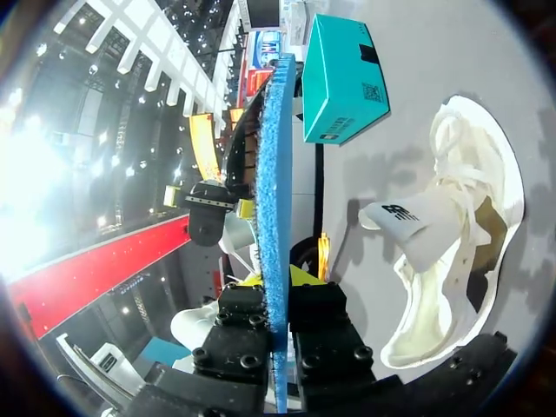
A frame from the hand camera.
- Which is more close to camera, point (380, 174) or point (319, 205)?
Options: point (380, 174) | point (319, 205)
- point (380, 174)
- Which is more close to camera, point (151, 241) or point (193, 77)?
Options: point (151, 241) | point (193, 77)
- point (151, 241)
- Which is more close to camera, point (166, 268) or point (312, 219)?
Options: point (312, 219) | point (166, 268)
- point (312, 219)
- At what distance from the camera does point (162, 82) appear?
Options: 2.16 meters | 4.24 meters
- 4.24 meters
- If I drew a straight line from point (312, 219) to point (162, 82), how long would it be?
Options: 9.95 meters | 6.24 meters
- 6.24 meters
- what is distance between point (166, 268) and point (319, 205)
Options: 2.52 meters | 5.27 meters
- 5.27 meters
